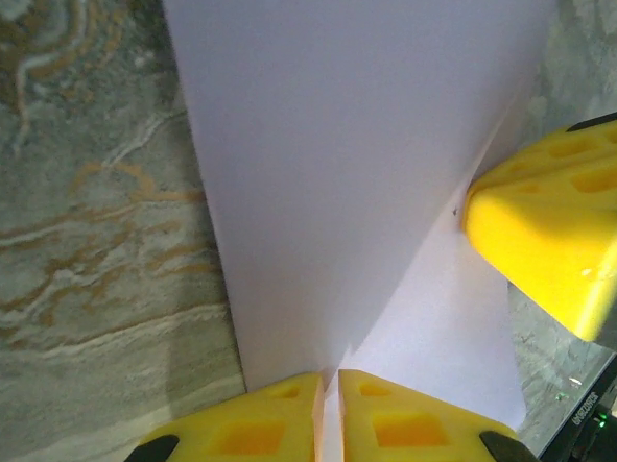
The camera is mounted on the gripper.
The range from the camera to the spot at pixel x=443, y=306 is 12 centimetres.
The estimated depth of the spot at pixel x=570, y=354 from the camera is 25 centimetres.
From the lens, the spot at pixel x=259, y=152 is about 6 centimetres away.
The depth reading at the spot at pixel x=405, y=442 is 7 centimetres.
